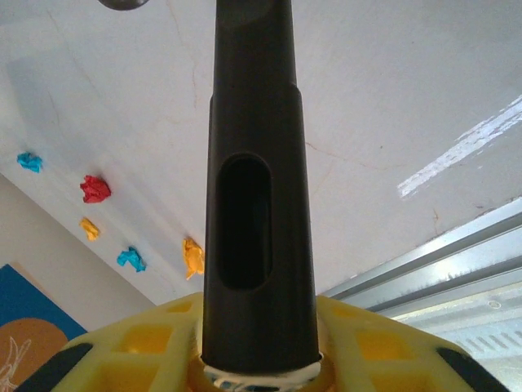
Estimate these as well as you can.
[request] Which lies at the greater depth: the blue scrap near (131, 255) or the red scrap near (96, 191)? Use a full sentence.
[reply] Of the blue scrap near (131, 255) and the red scrap near (96, 191), the one farther from the camera is the blue scrap.
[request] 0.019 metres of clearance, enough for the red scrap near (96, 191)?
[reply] No.
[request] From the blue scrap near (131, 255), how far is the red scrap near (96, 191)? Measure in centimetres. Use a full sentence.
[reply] Going straight from the blue scrap near (131, 255) to the red scrap near (96, 191) covers 16.3 centimetres.
